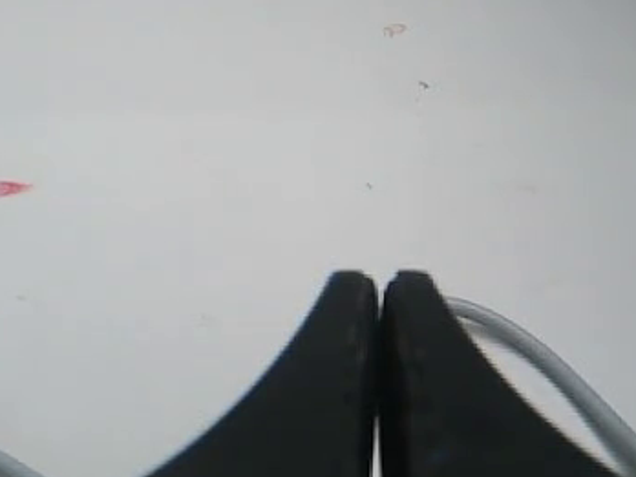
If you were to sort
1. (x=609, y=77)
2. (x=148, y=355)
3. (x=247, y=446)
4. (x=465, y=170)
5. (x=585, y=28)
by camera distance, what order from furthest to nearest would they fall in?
(x=585, y=28)
(x=609, y=77)
(x=465, y=170)
(x=148, y=355)
(x=247, y=446)

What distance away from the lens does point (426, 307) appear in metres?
0.105

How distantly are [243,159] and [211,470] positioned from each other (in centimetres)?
38.9

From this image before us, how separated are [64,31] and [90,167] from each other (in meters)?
0.154

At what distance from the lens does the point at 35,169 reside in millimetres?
453

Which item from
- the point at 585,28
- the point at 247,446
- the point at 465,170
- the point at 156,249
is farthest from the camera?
the point at 585,28

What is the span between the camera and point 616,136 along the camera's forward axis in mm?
467

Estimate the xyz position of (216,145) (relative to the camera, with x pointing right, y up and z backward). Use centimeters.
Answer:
(-5.3, 4.8, -46.8)

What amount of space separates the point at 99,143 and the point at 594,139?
25.8cm

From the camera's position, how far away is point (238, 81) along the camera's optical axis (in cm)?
51.6

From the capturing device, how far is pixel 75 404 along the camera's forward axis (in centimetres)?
34.1

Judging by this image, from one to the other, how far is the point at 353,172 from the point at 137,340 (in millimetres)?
139

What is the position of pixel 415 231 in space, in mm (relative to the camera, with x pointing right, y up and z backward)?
(45, 3, -411)

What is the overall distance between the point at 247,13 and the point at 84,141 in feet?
0.547

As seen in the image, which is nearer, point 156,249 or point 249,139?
point 156,249

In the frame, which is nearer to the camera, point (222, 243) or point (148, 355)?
point (148, 355)

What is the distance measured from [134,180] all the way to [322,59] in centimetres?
15.1

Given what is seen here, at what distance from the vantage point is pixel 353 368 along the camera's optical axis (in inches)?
3.60

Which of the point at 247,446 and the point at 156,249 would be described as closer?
the point at 247,446

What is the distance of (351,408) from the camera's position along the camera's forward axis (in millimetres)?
84

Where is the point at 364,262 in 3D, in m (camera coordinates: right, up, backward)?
(0.020, -0.010, -0.395)

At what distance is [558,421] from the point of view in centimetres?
32.9

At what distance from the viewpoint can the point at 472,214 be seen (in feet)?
1.374
